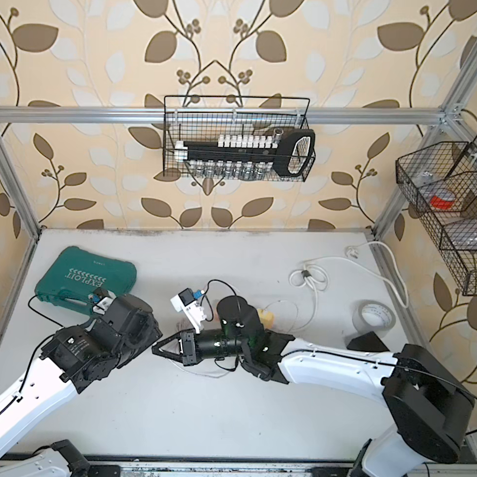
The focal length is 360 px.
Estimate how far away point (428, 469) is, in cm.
71.8
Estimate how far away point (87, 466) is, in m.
0.67
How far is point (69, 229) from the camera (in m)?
1.24
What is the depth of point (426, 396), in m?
0.49
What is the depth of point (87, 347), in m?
0.50
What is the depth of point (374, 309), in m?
1.00
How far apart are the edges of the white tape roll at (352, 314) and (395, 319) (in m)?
0.11
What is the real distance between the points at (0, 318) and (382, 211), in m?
1.25
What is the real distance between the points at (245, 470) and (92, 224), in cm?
87.8
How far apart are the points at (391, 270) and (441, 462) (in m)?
0.82
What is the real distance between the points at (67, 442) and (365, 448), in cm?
56.4
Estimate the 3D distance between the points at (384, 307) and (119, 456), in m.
0.78
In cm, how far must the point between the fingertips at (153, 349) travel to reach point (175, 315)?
8.9
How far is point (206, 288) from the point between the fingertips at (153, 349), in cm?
17.1
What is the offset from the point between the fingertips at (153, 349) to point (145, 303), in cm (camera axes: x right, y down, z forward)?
0.1, -11.0, -15.1
